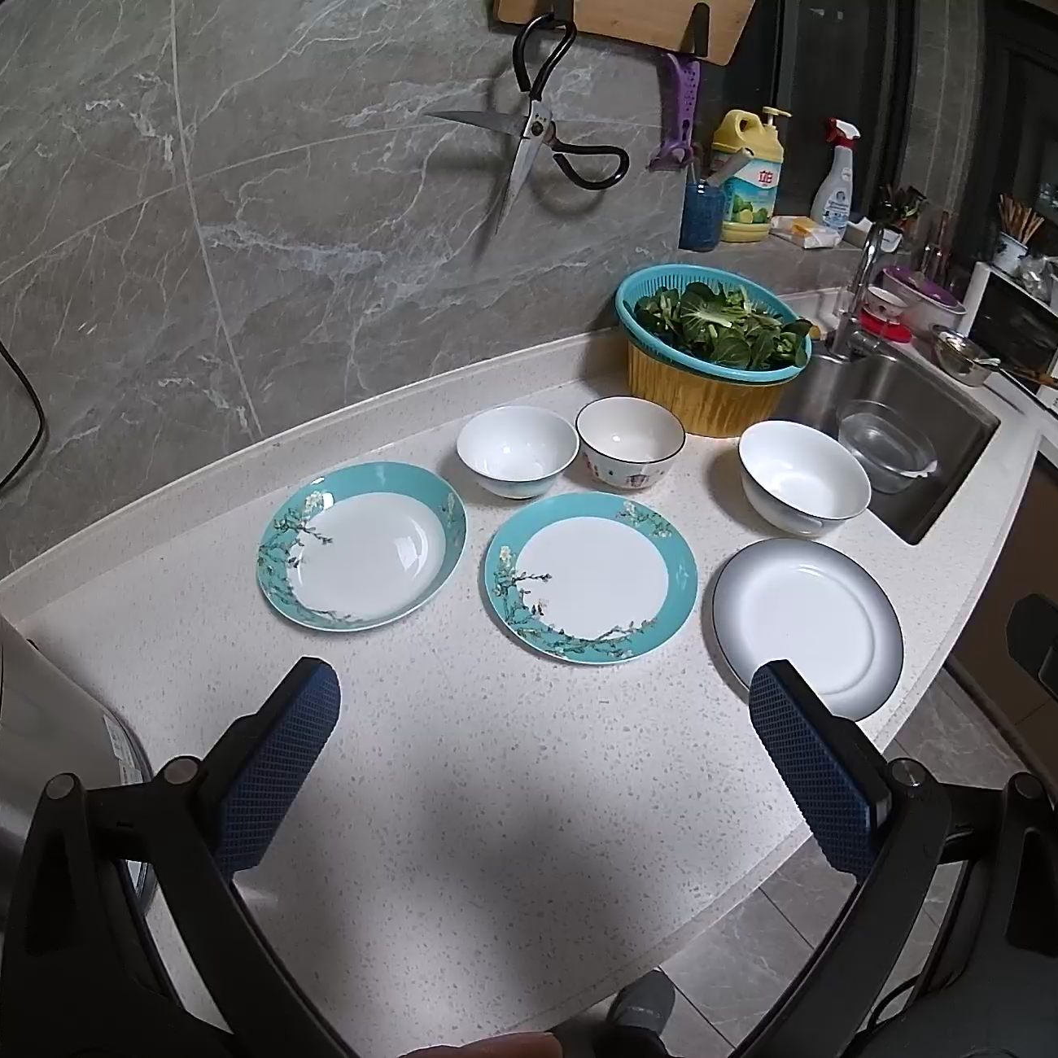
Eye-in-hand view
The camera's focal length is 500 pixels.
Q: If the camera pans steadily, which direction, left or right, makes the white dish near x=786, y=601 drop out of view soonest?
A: Left.
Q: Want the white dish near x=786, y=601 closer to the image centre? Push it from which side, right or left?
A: Right.
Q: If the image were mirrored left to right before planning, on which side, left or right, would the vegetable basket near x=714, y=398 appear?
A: Left.
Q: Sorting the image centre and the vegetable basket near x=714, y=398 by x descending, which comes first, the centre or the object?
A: The object.
